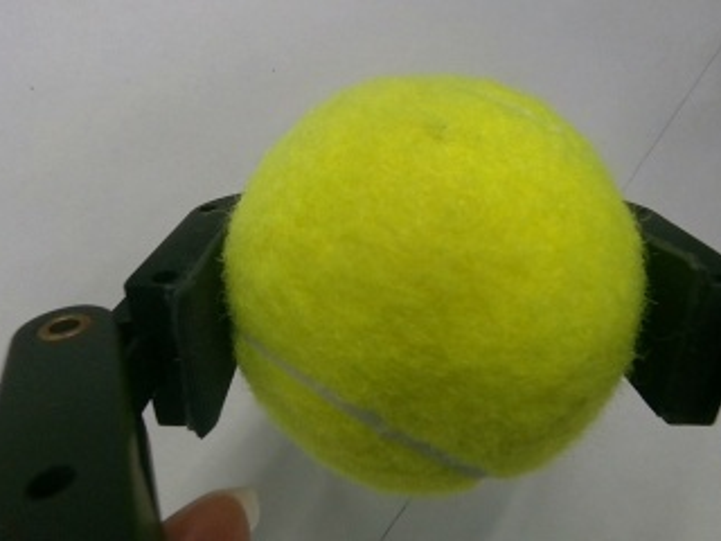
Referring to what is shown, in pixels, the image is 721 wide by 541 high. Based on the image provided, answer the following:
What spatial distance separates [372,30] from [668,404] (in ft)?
0.608

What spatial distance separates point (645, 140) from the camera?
0.199 meters

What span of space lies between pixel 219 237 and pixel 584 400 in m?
0.067

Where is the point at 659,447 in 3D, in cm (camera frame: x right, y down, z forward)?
(9.4, 5.5, 14.8)

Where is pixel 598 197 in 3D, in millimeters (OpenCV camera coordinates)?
(36, -11, 71)

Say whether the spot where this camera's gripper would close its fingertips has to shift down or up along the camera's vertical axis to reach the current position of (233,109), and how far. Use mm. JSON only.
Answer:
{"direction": "up", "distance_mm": 56}

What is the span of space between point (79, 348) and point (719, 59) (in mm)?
285

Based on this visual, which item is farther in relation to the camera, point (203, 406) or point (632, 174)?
point (632, 174)

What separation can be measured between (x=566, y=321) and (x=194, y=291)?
0.056 metres

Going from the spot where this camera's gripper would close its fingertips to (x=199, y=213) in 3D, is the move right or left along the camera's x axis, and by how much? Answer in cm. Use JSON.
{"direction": "left", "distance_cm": 4.2}

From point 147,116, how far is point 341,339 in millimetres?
149

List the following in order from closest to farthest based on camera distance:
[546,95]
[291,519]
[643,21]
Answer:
[291,519] → [546,95] → [643,21]

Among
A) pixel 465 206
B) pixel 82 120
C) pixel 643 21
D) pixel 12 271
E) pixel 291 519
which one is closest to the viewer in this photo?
pixel 465 206

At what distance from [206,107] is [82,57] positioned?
5.2 centimetres

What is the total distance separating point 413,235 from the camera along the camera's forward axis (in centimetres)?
6.6

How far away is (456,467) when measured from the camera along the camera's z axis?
0.241ft

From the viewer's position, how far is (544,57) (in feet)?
0.699

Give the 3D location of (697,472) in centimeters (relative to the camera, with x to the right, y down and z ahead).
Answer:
(10.5, 6.3, 14.5)

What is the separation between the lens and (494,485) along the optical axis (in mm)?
139

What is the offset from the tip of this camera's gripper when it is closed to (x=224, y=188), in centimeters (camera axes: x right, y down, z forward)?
(-5.7, -2.4, 6.4)

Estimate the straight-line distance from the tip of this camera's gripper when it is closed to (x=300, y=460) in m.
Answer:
0.070

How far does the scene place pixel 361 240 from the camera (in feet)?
0.221

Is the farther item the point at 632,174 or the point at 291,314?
the point at 632,174

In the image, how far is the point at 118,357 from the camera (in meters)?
0.070

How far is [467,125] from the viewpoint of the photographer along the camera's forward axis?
0.070 m

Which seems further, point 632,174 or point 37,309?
point 632,174

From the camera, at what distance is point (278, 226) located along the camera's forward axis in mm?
74
